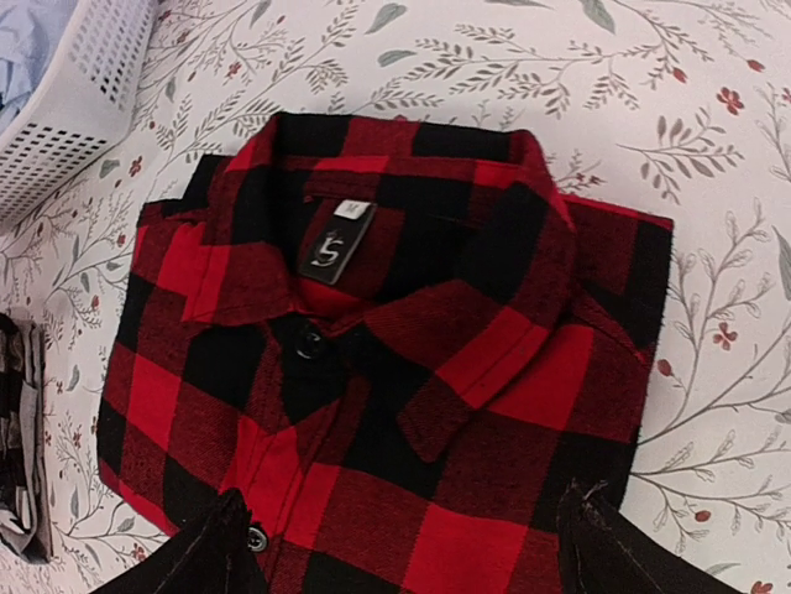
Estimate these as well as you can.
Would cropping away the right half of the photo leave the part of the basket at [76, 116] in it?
yes
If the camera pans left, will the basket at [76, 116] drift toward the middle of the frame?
yes
